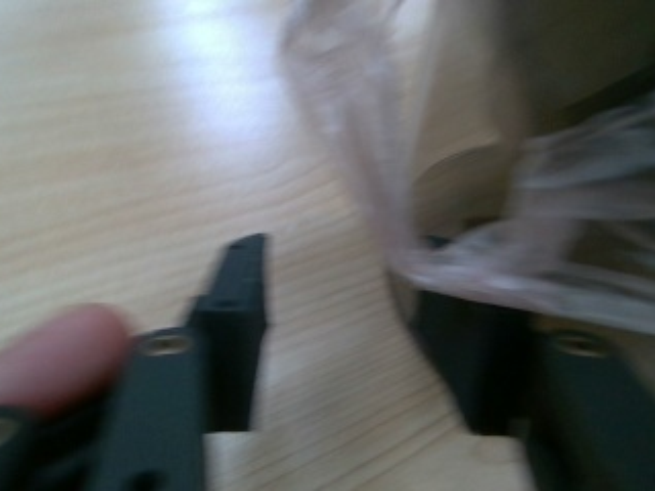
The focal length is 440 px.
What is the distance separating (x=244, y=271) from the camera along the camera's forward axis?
0.089 meters

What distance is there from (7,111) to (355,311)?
0.187 meters

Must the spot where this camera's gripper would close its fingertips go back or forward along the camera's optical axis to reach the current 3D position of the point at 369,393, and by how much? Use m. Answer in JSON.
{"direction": "forward", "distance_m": 0.024}

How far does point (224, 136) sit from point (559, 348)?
0.169 metres

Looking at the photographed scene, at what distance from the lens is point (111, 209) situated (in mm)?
174

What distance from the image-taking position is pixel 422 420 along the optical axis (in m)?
0.134

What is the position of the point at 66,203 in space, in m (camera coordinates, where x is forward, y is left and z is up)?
(0.173, 0.106, 0.017)

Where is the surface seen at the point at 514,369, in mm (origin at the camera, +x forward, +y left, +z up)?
(78, -32, -21)

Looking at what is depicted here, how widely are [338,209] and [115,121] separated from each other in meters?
0.114

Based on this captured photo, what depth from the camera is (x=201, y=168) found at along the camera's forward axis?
0.188 m

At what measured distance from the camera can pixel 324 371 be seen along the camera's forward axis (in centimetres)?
14.0

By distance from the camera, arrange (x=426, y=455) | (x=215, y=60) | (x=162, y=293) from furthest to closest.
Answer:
(x=215, y=60) → (x=162, y=293) → (x=426, y=455)

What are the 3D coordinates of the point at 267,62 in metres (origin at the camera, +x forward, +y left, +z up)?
(0.238, 0.033, 0.099)

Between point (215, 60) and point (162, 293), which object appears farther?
point (215, 60)

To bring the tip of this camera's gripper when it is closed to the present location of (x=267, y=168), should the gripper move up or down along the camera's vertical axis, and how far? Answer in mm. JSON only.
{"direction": "up", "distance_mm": 40}

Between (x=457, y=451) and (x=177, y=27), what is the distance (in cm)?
25.4

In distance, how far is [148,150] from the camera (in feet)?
0.631

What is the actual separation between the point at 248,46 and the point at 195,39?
3.0cm

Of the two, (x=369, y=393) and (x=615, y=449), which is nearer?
(x=615, y=449)

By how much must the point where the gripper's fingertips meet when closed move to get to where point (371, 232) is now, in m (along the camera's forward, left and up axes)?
(0.062, -0.013, 0.012)

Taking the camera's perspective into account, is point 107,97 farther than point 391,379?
Yes

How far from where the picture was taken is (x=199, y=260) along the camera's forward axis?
163 mm

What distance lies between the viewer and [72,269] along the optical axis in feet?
0.518

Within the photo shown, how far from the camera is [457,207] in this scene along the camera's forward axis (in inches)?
7.18

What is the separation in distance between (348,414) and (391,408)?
0.043ft

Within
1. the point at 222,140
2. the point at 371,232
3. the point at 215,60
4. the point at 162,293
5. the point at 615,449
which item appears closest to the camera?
the point at 615,449

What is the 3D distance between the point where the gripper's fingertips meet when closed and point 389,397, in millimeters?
49
